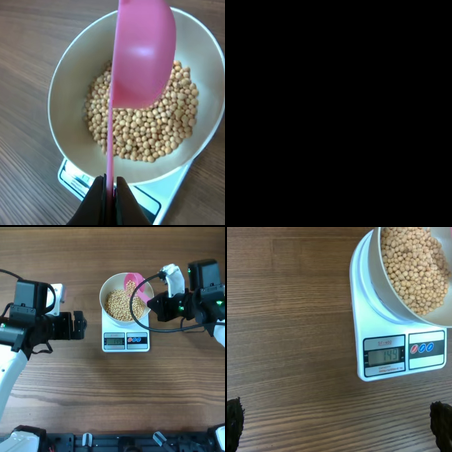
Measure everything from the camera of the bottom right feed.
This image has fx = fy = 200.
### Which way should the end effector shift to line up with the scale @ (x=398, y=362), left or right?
Hmm, right.

